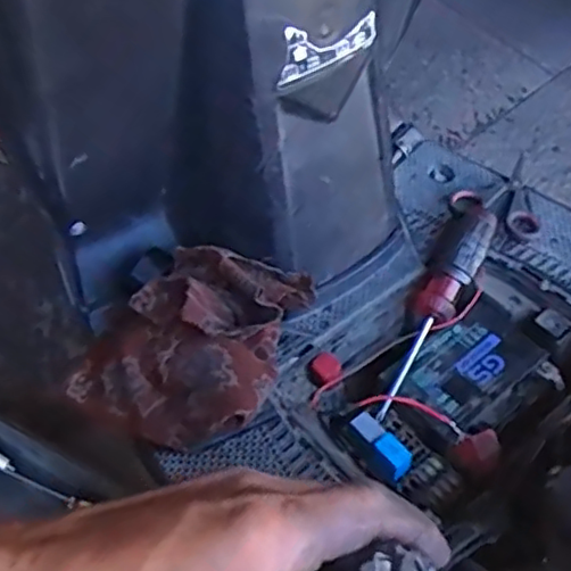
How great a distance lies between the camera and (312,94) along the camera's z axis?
0.421 meters

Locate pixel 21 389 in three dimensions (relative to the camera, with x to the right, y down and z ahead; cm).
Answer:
(-29.4, 11.5, 81.2)

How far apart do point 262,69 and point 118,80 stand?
0.083m

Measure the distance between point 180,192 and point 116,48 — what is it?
0.129 m

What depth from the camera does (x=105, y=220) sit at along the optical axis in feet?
1.648

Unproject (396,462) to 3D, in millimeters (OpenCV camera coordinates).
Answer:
(73, 115, 457)

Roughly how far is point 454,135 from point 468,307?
1.763 ft

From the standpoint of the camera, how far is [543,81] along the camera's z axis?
1071mm

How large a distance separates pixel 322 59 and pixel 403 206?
7.99 inches

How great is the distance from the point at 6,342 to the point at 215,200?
478mm

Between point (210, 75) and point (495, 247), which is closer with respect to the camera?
point (210, 75)

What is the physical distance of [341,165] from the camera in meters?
0.471

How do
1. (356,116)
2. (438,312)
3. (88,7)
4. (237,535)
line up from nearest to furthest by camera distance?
1. (237,535)
2. (88,7)
3. (356,116)
4. (438,312)

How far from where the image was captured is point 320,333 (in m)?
0.513

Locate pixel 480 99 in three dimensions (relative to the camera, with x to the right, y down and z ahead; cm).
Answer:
(30.1, -28.7, 104.8)

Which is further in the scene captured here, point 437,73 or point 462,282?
point 437,73

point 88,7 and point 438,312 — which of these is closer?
point 88,7

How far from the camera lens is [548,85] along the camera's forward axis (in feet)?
3.487

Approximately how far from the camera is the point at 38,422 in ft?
2.636

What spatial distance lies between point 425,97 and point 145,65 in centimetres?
73.7

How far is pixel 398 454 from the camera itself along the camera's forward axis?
46.1 centimetres

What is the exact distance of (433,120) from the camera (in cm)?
102.1

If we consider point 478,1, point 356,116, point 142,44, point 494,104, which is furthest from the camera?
point 478,1
